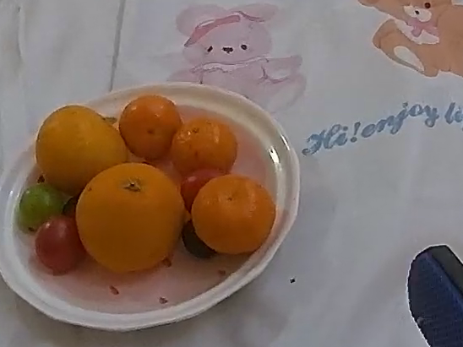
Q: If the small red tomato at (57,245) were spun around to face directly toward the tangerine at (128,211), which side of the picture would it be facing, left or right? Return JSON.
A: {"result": "right"}
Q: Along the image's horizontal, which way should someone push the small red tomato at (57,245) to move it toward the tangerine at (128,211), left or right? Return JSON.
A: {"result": "right"}
